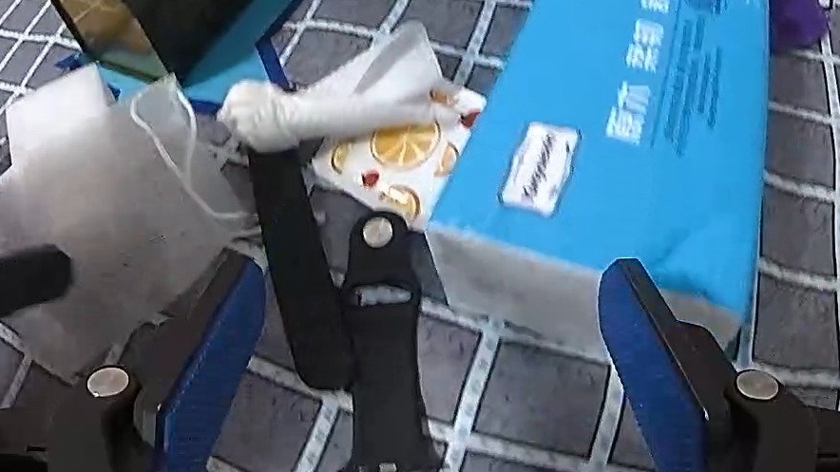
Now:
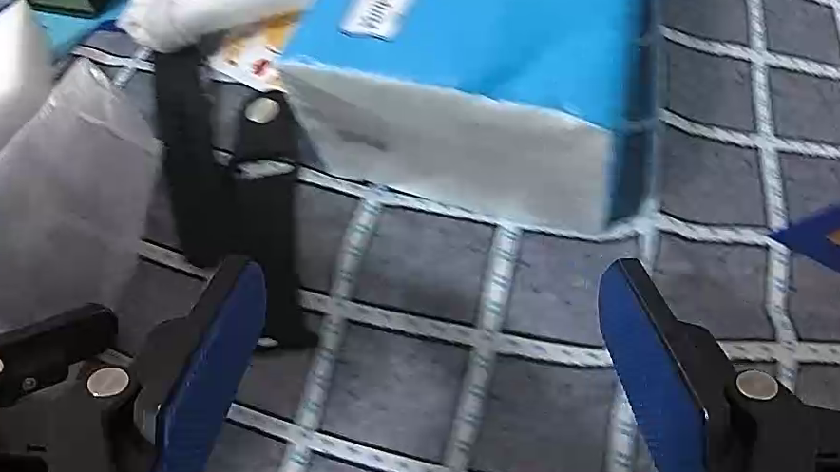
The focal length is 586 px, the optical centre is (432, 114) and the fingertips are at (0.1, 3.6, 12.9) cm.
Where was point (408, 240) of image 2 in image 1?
[528, 378]
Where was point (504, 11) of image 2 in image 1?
[655, 194]
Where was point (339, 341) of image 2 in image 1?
[459, 468]
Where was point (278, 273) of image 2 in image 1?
[400, 401]
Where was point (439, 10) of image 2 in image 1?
[597, 190]
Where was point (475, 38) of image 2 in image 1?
[631, 222]
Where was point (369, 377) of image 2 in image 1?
out of view
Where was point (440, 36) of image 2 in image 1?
[599, 219]
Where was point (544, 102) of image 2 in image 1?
[688, 286]
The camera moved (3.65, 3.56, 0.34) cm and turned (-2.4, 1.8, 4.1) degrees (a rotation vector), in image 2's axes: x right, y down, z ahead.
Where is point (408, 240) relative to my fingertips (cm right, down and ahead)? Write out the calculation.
Same point in image 1: (528, 378)
Lens distortion: too large to triangulate
Depth ≈ 16.8 cm
Right of the camera = (x - centre x) · depth / focal length = (408 - 432) · 16.8 / 586 = -0.7 cm
Down from the camera = (y - centre y) · depth / focal length = (240 - 114) · 16.8 / 586 = 3.6 cm
From the fingertips = (right, down, depth) - fingertips = (-0.7, 3.6, 16.8) - (0.1, 3.6, 12.9) = (-0.8, 0.0, 3.9) cm
Between the fingers? no
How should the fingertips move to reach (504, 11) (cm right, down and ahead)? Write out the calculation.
Same point in image 1: (655, 194)
Lens distortion: small
Without the rotation = (655, 194) rotated by (2.4, -1.8, -4.1) degrees = (637, 153)
Parallax in y = 153 - 11 = 142 px
Pixels from centre = 153 - 114 = 39 px
Depth = (focal length · move down - pixels from centre · move ahead) / parallax = (586 · 3.56 - 39 · 0.34) / 142 = (2086.16 - 13.26) / 142 = 2072.9 / 142 = 14.6 cm
Right of the camera = (x - centre x) · depth / focal length = (504 - 432) · 14.6 / 586 = 1.8 cm
Down from the camera = (y - centre y) · depth / focal length = (11 - 114) · 14.6 / 586 = -2.6 cm
From the fingertips = (right, down, depth) - fingertips = (1.8, -2.6, 14.6) - (0.1, 3.6, 12.9) = (1.7, -6.2, 1.7) cm
Between the fingers? no
